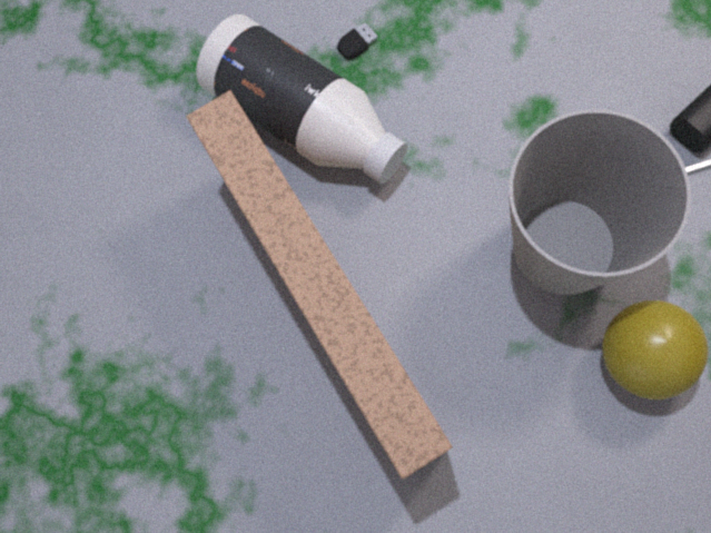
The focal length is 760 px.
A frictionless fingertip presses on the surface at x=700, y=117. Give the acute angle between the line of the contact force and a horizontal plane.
Approx. 89 deg.
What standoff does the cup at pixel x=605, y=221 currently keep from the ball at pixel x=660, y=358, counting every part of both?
Approx. 0.018 m.
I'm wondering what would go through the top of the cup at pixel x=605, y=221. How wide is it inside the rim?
Approx. 0.087 m.
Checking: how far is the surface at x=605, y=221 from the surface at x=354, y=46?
Approx. 0.207 m.
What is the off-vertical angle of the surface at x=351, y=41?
Approx. 89 deg.
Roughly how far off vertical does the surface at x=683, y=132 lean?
Approx. 0 deg.
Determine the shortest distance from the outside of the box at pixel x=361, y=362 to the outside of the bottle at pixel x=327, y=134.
Approx. 0.009 m.
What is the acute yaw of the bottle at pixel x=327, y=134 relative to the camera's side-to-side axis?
Approx. 37 deg.
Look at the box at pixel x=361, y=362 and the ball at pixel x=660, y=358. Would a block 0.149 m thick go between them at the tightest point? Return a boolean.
False
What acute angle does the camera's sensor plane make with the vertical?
Approx. 74 deg.
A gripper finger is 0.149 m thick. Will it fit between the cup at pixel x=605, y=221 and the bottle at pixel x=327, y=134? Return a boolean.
False
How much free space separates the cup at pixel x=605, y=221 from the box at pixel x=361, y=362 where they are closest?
Approx. 0.088 m.
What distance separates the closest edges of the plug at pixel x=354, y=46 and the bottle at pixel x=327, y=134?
Approx. 0.029 m.
